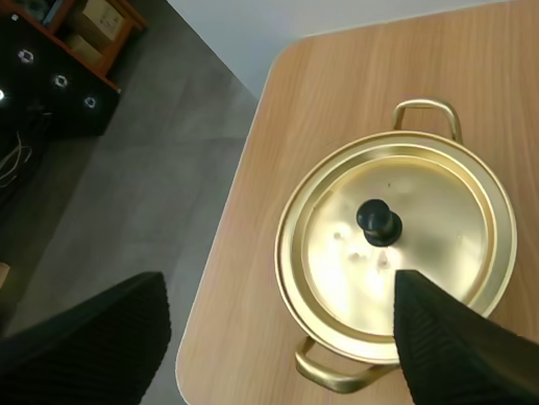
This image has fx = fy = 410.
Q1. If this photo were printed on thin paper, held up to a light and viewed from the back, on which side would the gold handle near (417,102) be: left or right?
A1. Left

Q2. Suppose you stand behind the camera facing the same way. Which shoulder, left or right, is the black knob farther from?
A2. Left

